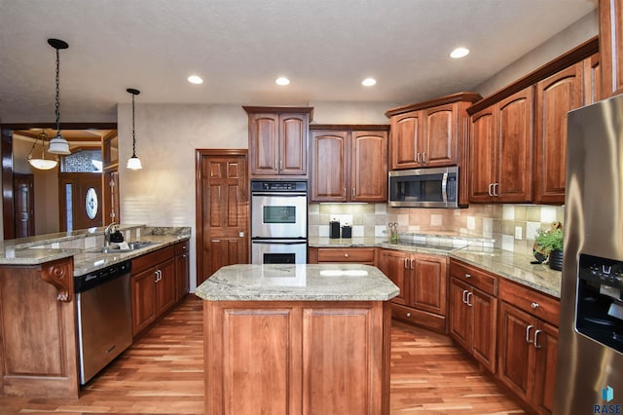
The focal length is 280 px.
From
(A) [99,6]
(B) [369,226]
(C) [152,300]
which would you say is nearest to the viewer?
(A) [99,6]

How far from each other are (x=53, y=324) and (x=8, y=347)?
15.4 inches

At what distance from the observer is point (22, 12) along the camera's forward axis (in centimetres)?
201

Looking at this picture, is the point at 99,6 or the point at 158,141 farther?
the point at 158,141

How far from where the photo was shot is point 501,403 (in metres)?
2.02

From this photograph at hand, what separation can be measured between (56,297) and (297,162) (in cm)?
252

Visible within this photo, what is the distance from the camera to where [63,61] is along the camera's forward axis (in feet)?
9.04

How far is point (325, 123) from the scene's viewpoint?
3869 millimetres

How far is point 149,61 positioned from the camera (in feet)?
9.03

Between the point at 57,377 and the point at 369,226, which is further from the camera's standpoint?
the point at 369,226

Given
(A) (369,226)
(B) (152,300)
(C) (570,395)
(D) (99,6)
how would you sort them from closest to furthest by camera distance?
(C) (570,395), (D) (99,6), (B) (152,300), (A) (369,226)

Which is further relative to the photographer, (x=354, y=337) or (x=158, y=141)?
(x=158, y=141)

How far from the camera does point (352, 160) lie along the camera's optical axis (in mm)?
3658

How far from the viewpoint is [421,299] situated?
9.93 ft

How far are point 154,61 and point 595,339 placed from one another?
3.72 m

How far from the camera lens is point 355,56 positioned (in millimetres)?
2654

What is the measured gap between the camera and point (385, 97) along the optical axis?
149 inches

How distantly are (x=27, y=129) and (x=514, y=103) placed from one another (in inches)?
265

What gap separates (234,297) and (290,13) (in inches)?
77.3

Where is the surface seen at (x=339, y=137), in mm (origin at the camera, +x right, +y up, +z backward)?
(357, 896, -3658)

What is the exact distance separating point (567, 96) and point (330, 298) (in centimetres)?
203

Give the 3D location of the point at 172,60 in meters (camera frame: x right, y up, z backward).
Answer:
(-1.34, 1.41, -2.74)

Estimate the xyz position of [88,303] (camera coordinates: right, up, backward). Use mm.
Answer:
(-1688, -724, -2146)
